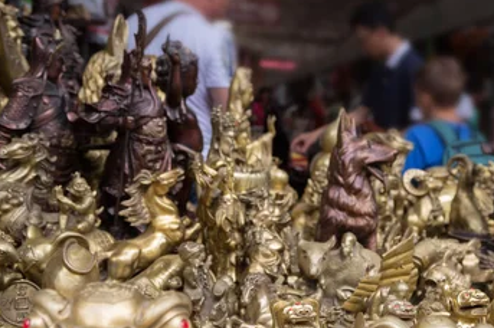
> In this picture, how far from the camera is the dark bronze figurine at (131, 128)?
Seen from the camera, the dark bronze figurine at (131, 128) lies at a depth of 1019 millimeters.
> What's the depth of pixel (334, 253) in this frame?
From where the picture was taken, pixel (334, 253) is about 998 millimeters away.
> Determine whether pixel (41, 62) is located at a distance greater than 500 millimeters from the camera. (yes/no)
Yes.
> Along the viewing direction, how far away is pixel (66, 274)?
Pixel (66, 274) is at a depth of 840 millimeters.
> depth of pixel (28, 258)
From the lens, pixel (28, 258) is about 912 millimeters away.
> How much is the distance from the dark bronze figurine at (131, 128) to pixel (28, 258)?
As the crow flies, the dark bronze figurine at (131, 128) to pixel (28, 258) is 190 millimeters.
